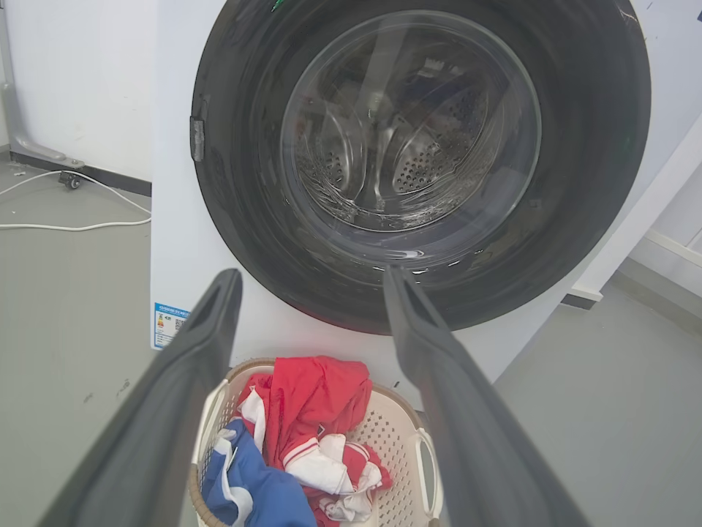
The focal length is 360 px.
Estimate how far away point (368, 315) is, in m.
0.501
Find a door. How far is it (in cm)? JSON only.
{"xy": [594, 146], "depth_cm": 36.9}
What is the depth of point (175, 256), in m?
0.533
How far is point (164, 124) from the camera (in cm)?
42.8
